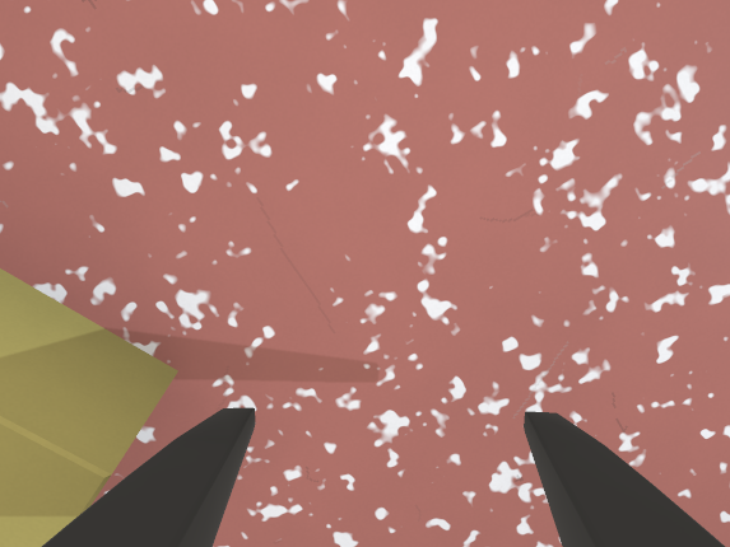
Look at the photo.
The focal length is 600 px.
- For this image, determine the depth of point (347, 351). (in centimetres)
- 15.8 cm or so.
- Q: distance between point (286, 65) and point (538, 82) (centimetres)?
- That's roughly 5.8 cm.
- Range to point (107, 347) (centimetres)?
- 14.9 cm or so.
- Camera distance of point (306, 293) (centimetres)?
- Roughly 15.3 cm from the viewpoint.
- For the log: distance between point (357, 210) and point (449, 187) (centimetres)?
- 2.3 cm
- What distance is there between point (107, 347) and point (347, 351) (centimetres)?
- It's about 5.9 cm.
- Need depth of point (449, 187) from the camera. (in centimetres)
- Roughly 14.4 cm.
